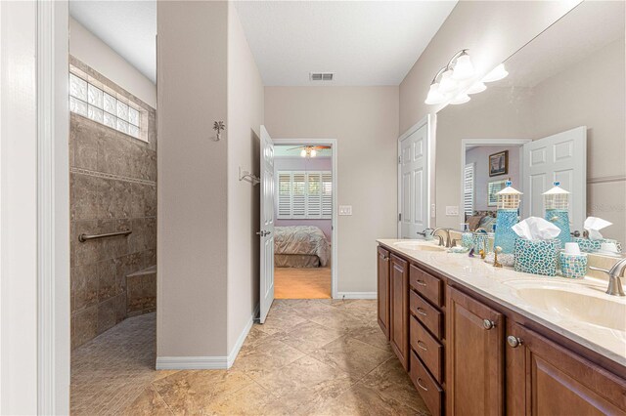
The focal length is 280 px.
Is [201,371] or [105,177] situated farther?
[105,177]

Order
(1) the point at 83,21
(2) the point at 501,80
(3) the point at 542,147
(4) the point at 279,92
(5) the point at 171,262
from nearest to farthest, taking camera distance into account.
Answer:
(3) the point at 542,147
(2) the point at 501,80
(5) the point at 171,262
(1) the point at 83,21
(4) the point at 279,92

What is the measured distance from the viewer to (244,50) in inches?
100

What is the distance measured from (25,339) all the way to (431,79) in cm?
306

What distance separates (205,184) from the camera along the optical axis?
204cm

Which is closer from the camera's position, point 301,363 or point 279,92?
point 301,363

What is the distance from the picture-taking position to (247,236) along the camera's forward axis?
2.67m

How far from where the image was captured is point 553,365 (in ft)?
2.47

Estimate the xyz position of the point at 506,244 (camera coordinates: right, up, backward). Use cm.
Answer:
(107, -20, -153)

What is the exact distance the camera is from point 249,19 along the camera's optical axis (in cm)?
237

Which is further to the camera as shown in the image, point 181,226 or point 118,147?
point 118,147

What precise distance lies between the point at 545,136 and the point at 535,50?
49 centimetres

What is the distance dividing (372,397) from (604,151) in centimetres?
174

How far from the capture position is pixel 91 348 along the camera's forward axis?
91.7 inches

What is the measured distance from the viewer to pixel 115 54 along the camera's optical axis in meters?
2.84

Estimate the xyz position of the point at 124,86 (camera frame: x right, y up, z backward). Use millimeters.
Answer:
(-2033, 1315, -2998)

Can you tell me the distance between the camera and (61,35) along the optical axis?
1.80 ft

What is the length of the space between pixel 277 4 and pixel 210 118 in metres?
1.08

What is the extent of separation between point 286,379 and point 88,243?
80.8 inches

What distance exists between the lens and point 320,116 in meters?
3.58

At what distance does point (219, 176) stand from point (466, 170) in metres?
1.80

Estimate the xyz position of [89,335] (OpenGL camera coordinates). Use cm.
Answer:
(-197, -112, -245)

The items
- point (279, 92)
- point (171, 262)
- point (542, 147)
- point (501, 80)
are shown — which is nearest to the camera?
point (542, 147)
